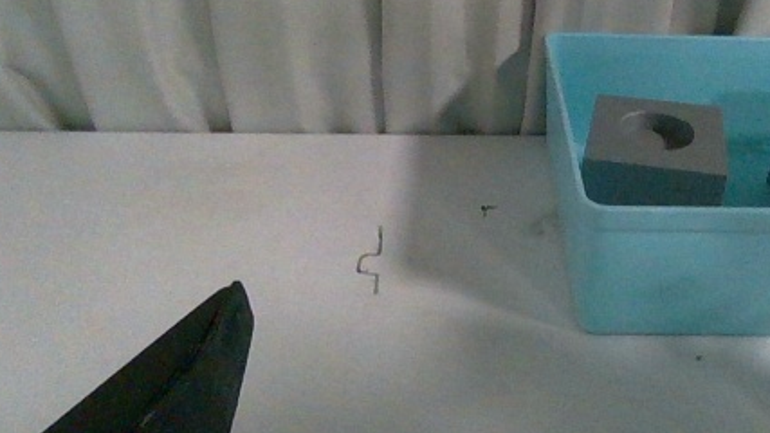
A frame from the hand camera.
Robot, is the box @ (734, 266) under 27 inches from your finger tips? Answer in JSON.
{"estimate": true}
